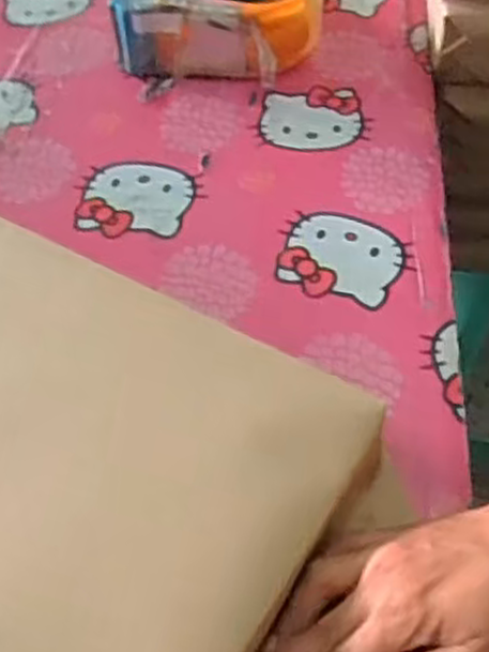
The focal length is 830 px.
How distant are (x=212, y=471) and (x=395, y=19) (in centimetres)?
47.6

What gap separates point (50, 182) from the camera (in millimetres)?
604

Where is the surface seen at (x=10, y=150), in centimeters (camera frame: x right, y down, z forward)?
(-17.6, -13.2, 62.7)

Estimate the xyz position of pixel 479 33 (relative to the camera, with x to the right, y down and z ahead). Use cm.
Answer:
(17.2, -21.3, 59.1)

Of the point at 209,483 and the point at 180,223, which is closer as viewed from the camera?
the point at 209,483

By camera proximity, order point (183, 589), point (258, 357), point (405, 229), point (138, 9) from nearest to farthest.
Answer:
point (183, 589) → point (258, 357) → point (405, 229) → point (138, 9)

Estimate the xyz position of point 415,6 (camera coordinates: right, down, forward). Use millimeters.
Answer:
(149, -278, 707)

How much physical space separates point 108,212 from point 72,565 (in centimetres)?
27.1

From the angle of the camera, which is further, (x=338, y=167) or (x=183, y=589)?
(x=338, y=167)

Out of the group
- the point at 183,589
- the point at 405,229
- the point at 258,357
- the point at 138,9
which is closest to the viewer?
the point at 183,589

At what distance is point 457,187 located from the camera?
0.79m

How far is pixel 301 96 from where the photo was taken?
0.65 m

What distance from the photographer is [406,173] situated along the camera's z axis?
58.7 cm

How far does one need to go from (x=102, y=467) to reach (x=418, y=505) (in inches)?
6.46

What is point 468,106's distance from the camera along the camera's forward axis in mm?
667

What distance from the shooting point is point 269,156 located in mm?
607

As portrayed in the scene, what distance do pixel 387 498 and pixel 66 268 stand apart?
0.22 meters

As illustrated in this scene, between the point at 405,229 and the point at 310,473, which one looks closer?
the point at 310,473

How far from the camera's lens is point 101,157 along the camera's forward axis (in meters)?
0.62

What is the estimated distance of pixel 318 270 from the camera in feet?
1.77

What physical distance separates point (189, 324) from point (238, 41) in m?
0.29

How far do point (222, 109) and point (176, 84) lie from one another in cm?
5.1

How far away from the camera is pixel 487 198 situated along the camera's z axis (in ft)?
2.60
